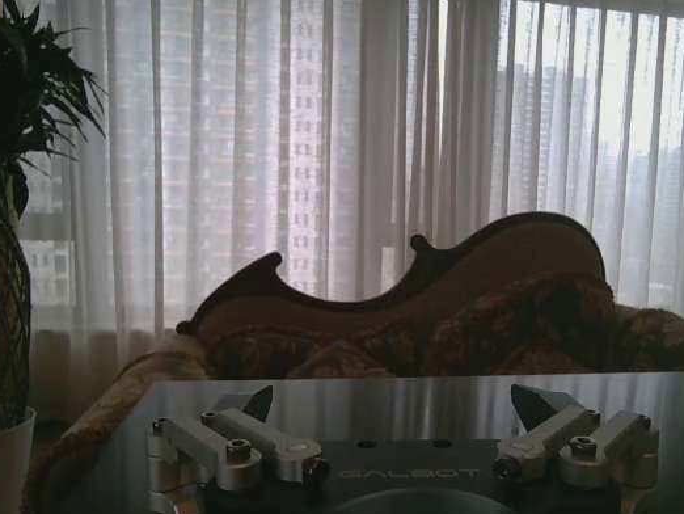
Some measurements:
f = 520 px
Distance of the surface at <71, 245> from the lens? 2.39 m
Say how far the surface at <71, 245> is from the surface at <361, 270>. 1.34 m
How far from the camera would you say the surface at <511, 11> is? 2.60 m
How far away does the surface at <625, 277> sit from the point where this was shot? 2.74 m
